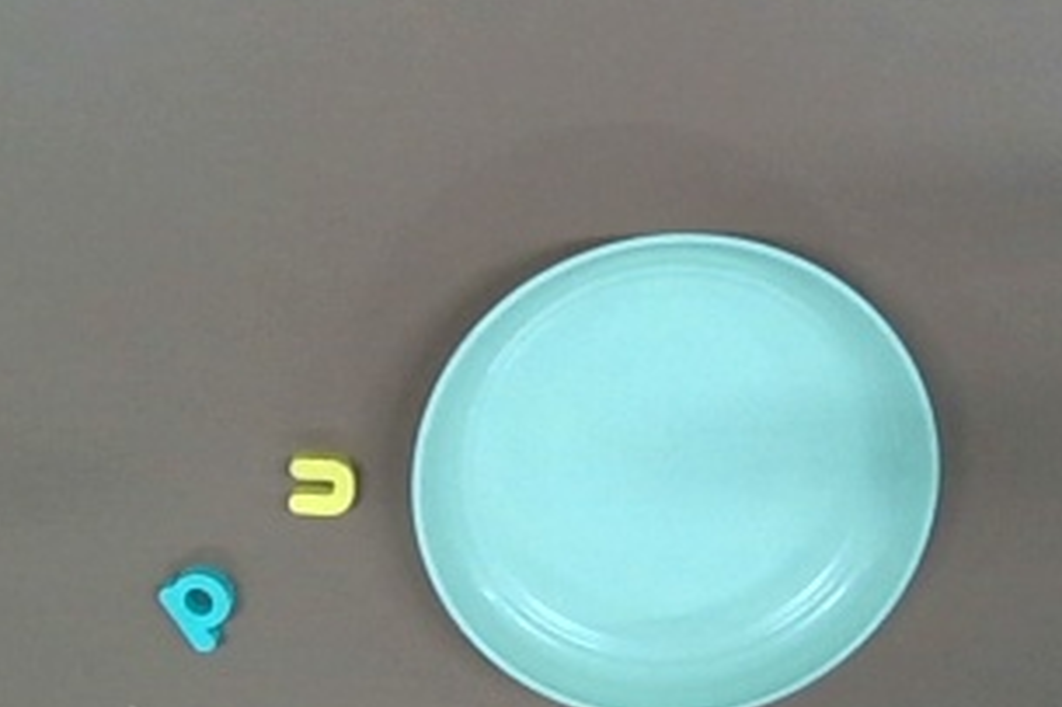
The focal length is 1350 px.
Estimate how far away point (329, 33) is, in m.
0.47
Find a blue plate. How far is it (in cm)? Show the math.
Pixel: (677, 447)
Opposite edges: (416, 477), (938, 477)
Apparent size = 938 - 416 = 522 px
True size ≈ 19.7 cm
Distance = focal length * true size / apparent size = 1350 * 19.7 / 522 = 50.9 cm
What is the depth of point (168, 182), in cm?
48.3
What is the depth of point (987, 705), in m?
0.57
